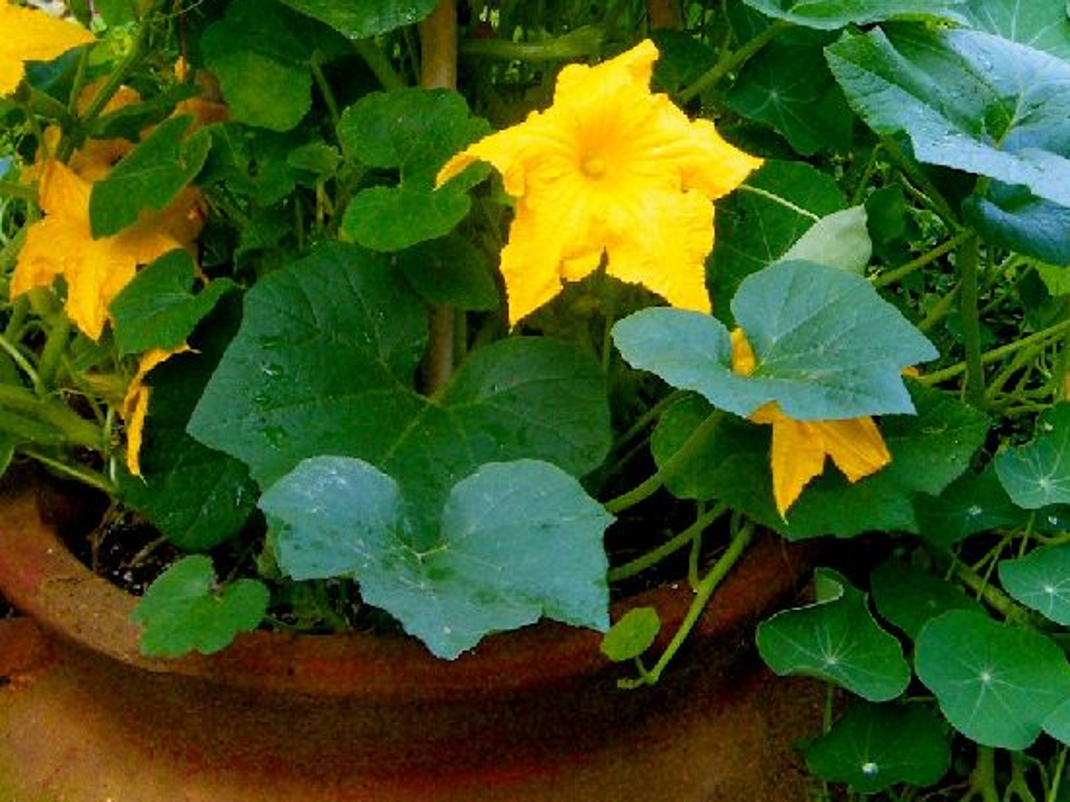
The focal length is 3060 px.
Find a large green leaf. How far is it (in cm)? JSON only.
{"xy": [367, 383], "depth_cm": 188.7}
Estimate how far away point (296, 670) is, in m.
1.867
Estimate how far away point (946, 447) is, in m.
1.919
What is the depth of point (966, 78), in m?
1.972
